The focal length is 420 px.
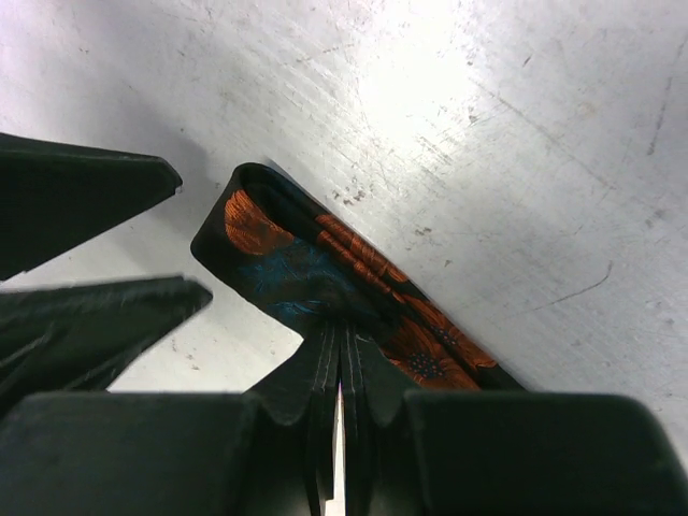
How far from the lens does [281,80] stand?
127 mm

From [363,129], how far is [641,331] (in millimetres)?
95

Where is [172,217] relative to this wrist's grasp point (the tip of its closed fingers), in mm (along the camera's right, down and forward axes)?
(-70, -35, 32)

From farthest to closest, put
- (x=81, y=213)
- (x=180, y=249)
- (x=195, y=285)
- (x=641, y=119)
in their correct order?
1. (x=180, y=249)
2. (x=81, y=213)
3. (x=195, y=285)
4. (x=641, y=119)

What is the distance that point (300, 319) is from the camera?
14.6cm

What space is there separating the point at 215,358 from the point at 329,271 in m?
0.11

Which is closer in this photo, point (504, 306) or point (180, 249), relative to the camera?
point (504, 306)

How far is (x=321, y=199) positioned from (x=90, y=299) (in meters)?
0.07

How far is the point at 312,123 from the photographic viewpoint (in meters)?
0.13

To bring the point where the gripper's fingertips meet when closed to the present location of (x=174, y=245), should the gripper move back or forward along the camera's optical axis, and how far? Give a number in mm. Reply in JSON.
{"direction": "forward", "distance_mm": 41}

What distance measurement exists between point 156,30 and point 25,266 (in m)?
0.09

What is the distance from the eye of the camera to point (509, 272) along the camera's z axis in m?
0.12

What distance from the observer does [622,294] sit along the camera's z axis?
0.366 feet

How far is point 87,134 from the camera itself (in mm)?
181

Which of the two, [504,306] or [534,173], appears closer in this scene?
[534,173]

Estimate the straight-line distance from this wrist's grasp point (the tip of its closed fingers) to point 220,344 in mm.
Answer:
88

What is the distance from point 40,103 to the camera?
0.19 meters

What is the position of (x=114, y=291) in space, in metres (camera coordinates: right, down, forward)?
(-0.057, 0.009, 0.105)

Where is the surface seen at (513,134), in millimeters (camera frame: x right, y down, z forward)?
(43, -30, 105)

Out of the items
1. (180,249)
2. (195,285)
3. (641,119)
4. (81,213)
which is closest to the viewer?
(641,119)

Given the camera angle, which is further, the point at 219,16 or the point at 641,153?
the point at 219,16

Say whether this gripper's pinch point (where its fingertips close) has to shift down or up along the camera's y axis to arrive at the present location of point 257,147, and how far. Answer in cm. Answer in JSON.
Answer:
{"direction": "up", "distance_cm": 5.6}

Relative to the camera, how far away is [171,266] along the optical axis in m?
0.20

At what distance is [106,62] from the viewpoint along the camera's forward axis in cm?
15.6

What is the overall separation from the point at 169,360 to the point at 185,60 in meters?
0.17

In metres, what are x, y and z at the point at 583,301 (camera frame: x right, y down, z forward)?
(0.068, 0.013, 0.117)

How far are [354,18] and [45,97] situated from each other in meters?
0.15
